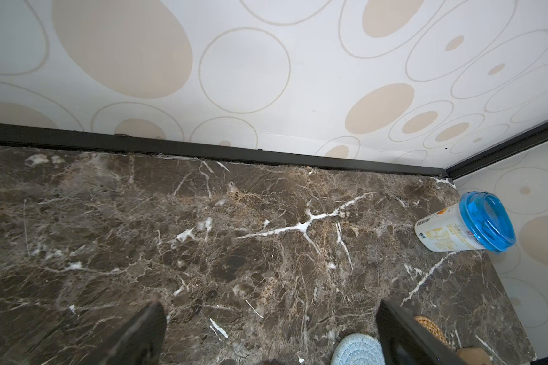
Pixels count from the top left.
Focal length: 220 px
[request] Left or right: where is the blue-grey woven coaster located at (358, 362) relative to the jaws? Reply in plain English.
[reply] Right, that's it.
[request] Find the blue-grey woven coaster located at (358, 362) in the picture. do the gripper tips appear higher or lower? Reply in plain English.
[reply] In the picture, the gripper tips appear higher than the blue-grey woven coaster located at (358, 362).
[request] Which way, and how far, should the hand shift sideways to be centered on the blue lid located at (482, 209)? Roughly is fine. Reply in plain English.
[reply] 0.32 metres right, roughly.
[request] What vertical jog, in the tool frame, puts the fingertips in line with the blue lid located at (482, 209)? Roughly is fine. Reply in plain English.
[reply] The gripper should go 0.08 metres down.
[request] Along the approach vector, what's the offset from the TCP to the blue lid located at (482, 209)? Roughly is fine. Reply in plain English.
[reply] 0.22 metres in the pointing direction.
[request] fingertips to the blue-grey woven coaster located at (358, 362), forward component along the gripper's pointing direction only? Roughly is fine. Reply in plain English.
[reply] That'd be 0.09 metres.
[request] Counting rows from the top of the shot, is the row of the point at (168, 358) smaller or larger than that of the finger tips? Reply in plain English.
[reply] The row number is larger for the point at (168, 358).
